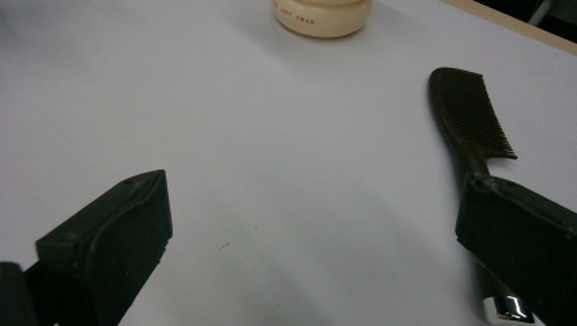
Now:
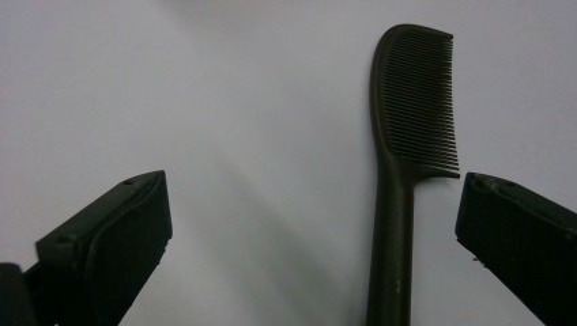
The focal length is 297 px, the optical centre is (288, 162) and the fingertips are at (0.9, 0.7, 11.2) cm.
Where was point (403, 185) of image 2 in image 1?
[477, 157]
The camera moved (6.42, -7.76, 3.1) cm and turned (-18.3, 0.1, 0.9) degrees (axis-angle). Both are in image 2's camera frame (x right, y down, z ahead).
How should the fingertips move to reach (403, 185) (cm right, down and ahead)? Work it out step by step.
In image 1: (477, 157)
Lens distortion: small
Corrected for the turn = (477, 157) rotated by (18.3, -0.1, -0.9) degrees = (487, 55)
Shift in y = 55 − 185 = -130 px
Pixels from centre = 55 − 162 = -107 px
Depth = (focal length × move down − pixels from centre × move ahead) / shift = (297 × (-7.76) − (-107) × 3.1) / (-130) = (-2304.72 − (-331.7)) / (-130) = -1973.02 / (-130) = 15.2 cm
Right of the camera = (x − centre x) × depth / focal length = (403 − 288) × 15.2 / 297 = 5.9 cm
Down from the camera = (y − centre y) × depth / focal length = (185 − 162) × 15.2 / 297 = 1.2 cm
From the fingertips = (right, down, depth) − fingertips = (5.9, 1.2, 15.2) − (0.9, 0.7, 11.2) = (5.0, 0.5, 4.0) cm
If I closed now, would that point be between the fingertips? no
